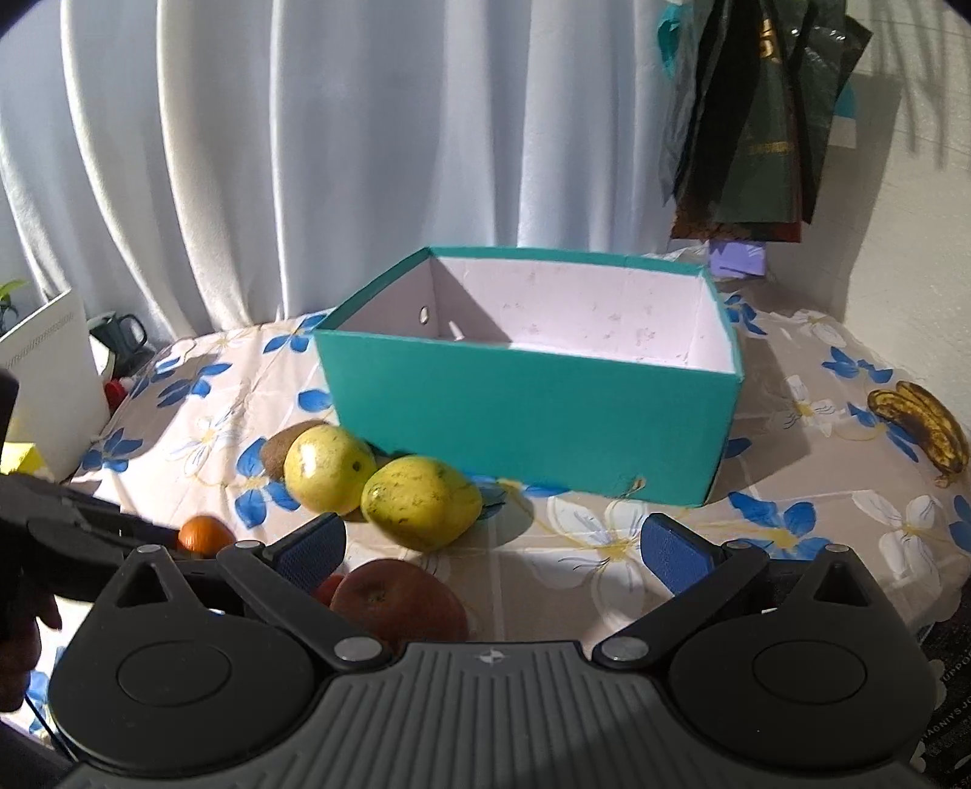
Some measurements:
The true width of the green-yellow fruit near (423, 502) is 62 mm.
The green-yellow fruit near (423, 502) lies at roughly 249 mm from the camera.
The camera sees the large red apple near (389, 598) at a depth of 194 mm.
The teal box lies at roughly 256 mm from the camera.
